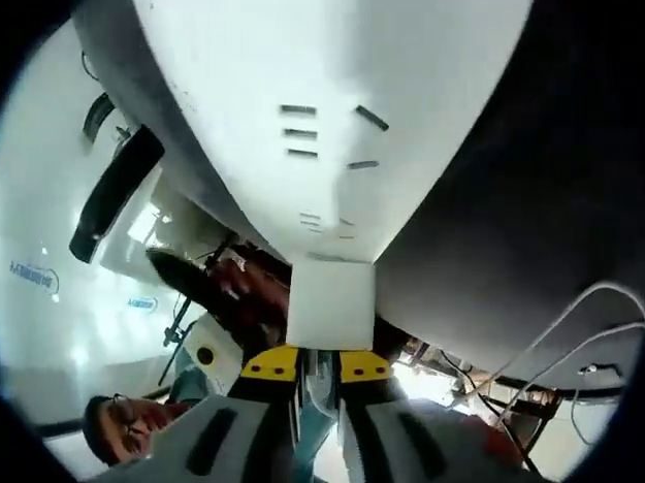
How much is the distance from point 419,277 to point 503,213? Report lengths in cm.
11.1 centimeters
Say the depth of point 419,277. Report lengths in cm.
17.3 centimeters
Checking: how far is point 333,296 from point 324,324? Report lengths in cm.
1.4 centimeters
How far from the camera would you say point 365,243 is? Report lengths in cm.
8.7 centimeters
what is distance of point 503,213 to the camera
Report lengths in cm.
7.2 centimeters
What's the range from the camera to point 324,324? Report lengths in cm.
9.8 centimeters
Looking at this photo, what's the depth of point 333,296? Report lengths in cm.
10.2 centimeters
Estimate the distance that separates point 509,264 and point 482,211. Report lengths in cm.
4.8 centimeters
